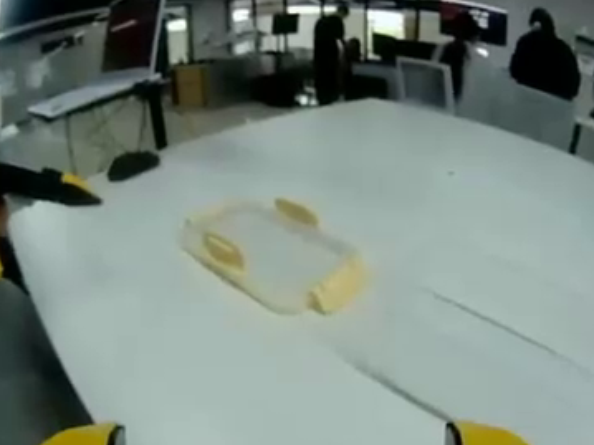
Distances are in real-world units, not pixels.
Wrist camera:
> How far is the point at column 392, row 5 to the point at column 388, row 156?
The distance separating the point at column 392, row 5 and the point at column 388, row 156 is roughly 481.9cm.
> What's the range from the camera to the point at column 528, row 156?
Relative to the camera, the point at column 528, row 156 sits at a depth of 72.8cm.
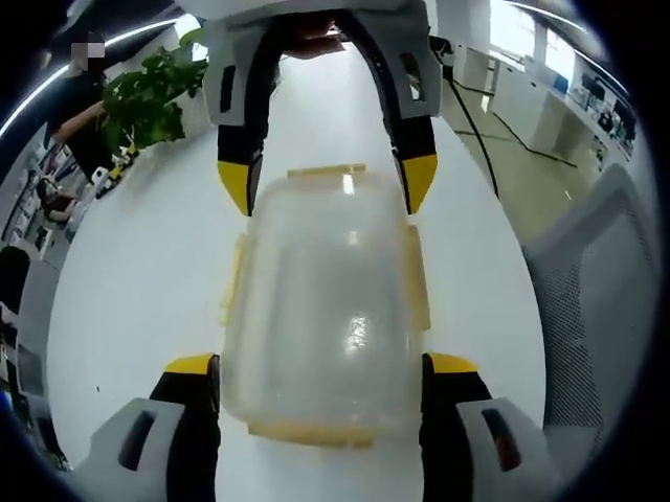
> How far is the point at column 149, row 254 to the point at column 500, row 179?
The distance separating the point at column 149, row 254 and the point at column 500, row 179 is roughly 193.7cm.
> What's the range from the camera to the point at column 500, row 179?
Relative to the camera, the point at column 500, row 179 sits at a depth of 124.7cm.
